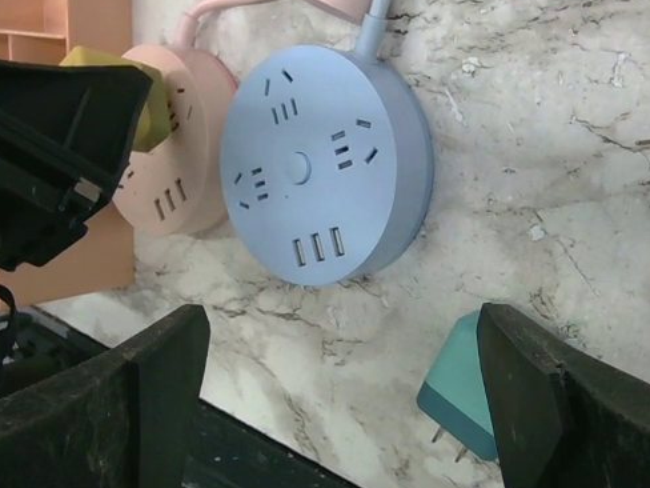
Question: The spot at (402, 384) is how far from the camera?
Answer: I'd estimate 0.276 m.

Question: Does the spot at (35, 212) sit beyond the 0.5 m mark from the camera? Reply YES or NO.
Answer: NO

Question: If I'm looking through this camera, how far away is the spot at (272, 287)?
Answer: Close to 0.327 m.

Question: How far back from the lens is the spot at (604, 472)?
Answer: Looks like 0.072 m.

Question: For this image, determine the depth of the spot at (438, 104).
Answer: I'd estimate 0.245 m.

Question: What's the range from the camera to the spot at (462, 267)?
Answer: Maybe 0.247 m.

